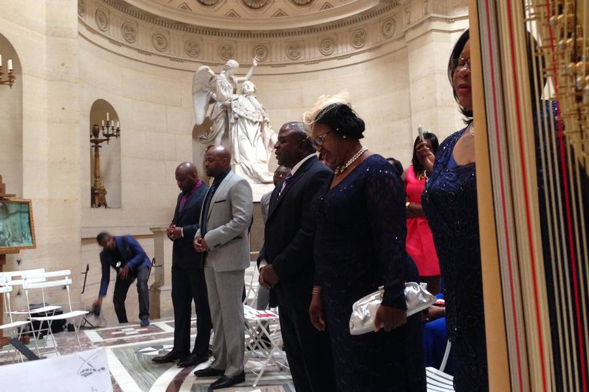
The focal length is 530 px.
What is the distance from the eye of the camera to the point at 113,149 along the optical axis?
12023 millimetres

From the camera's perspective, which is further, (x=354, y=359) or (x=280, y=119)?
(x=280, y=119)

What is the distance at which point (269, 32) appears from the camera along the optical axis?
46.0 ft

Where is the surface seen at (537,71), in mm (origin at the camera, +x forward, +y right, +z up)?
(881, 403, 207)

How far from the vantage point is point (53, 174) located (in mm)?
8343

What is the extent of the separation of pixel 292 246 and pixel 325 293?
66cm

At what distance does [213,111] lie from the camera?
10.3 m

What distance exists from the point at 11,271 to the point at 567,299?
8.13 meters

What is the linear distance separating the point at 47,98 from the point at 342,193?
7.65 metres

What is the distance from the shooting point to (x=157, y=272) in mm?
8850

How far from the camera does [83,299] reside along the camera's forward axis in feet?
31.9

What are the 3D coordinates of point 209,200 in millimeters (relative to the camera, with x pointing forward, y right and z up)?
(4356, -705, -38)

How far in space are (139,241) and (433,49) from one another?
769cm

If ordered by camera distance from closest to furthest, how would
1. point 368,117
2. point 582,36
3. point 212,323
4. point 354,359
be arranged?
point 582,36 < point 354,359 < point 212,323 < point 368,117

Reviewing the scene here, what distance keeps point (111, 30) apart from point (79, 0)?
1205mm

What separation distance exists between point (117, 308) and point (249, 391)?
14.6ft

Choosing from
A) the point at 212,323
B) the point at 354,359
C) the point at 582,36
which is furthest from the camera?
the point at 212,323

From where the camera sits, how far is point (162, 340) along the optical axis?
6.18 m

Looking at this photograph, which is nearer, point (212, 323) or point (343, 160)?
point (343, 160)

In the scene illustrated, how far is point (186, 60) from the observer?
13404mm

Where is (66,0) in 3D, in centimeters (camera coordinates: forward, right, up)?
(864, -373, 320)

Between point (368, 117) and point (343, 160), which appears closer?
point (343, 160)

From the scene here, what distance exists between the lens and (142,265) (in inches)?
301
